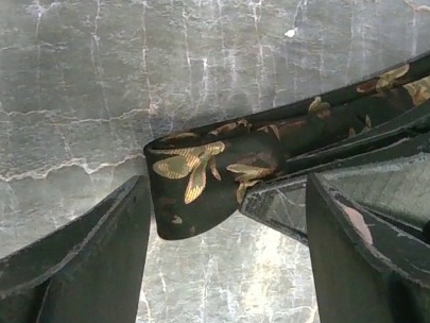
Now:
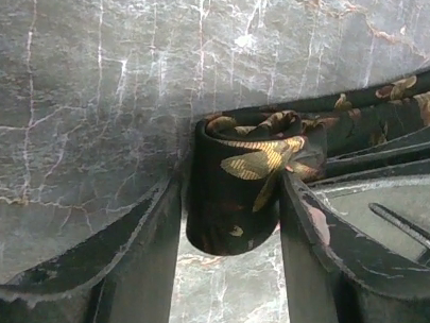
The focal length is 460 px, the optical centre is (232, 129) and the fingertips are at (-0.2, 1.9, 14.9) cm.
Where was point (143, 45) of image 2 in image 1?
[216, 46]
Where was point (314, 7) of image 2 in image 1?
out of view
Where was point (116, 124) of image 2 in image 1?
[205, 102]
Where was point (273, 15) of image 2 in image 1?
[314, 10]
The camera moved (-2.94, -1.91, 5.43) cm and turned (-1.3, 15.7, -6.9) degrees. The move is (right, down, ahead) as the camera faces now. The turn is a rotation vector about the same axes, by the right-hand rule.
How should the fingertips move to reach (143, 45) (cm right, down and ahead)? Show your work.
In image 1: (216, 46)
Lens distortion: small
With the camera's turn undone = (216, 46) rotated by (1.3, -15.7, 6.9) degrees = (97, 22)
Disparity in x = 97 - 143 = -46 px
Pixels from centre = 97 - 232 = -135 px
Depth = (focal length * move right - pixels from centre * move ahead) / disparity = (460 * (-2.94) - (-135) * 5.43) / (-46) = (-1352.4 - (-733.05)) / (-46) = -619.35 / (-46) = 13.5 cm
Right of the camera = (x - centre x) * depth / focal length = (143 - 232) * 13.5 / 460 = -2.6 cm
Down from the camera = (y - centre y) * depth / focal length = (45 - 129) * 13.5 / 460 = -2.5 cm
From the fingertips = (right, down, depth) - fingertips = (-2.6, -2.5, 13.5) - (-0.2, 1.9, 14.9) = (-2.4, -4.4, -1.4) cm
Would closing now pinch that exact spot? no
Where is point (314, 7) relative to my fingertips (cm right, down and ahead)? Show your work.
In image 1: out of view, so can't triangulate
Depth by eye: about 17.9 cm
Right of the camera = (x - centre x) * depth / focal length = (314 - 232) * 17.9 / 460 = 3.2 cm
Down from the camera = (y - centre y) * depth / focal length = (7 - 129) * 17.9 / 460 = -4.7 cm
From the fingertips = (right, down, depth) - fingertips = (3.2, -4.7, 17.9) - (-0.2, 1.9, 14.9) = (3.4, -6.6, 3.0) cm
Would closing now pinch that exact spot? no
